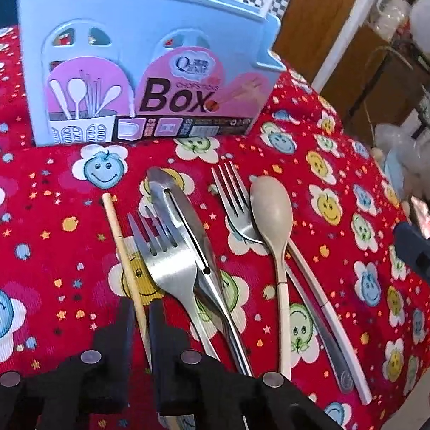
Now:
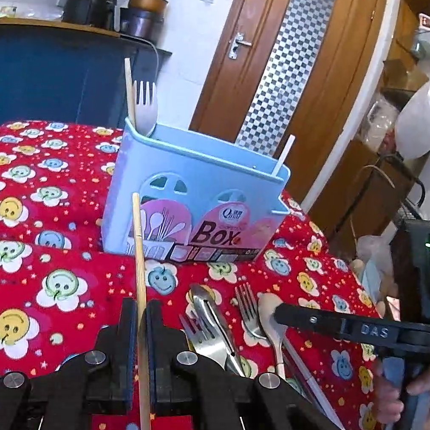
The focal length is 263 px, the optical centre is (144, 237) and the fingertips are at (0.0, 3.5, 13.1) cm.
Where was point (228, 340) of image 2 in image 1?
[201, 249]
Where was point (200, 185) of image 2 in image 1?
[129, 30]
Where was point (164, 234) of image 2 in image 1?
[96, 106]
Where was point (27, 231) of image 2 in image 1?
out of view
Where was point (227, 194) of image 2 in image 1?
[176, 37]
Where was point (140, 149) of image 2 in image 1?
[30, 4]
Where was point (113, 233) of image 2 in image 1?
[35, 121]
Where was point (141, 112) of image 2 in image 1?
out of view
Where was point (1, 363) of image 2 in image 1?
out of view
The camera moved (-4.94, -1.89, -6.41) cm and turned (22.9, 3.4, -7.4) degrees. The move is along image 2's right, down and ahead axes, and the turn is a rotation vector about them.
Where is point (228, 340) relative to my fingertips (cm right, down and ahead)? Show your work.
Match in image 1: (201, 249)
Lens distortion: too large to triangulate
Depth by eye ≈ 19.0 cm
Right of the camera ≈ 6.7 cm
Down from the camera ≈ 8.1 cm
Offset = (right, down, depth) - fingertips = (6.7, 8.1, 19.0) - (0.0, 3.5, 13.1) = (6.7, 4.6, 5.9) cm
Would the fingertips close on that exact spot? no
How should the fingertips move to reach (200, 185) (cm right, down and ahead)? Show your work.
Match in image 1: (129, 30)
Lens distortion: significant, but it mostly cancels in the depth
Corrected for the turn = (129, 30) rotated by (-22.9, -3.4, 7.4) degrees = (133, 164)
Parallax in x = 133 - 200 = -67 px
Pixels from centre = 133 - 144 = -11 px
Depth = (focal length · move right - pixels from centre · move ahead) / parallax = (263 · (-4.94) - (-11) · (-6.41)) / (-67) = (-1299.22 - 70.51) / (-67) = -1369.73 / (-67) = 20.4 cm
Right of the camera ≈ 4.5 cm
Down from the camera ≈ -4.2 cm
Offset = (right, down, depth) - fingertips = (4.5, -4.2, 20.4) - (0.0, 3.5, 13.1) = (4.5, -7.7, 7.3) cm
Would the fingertips close on that exact spot? no
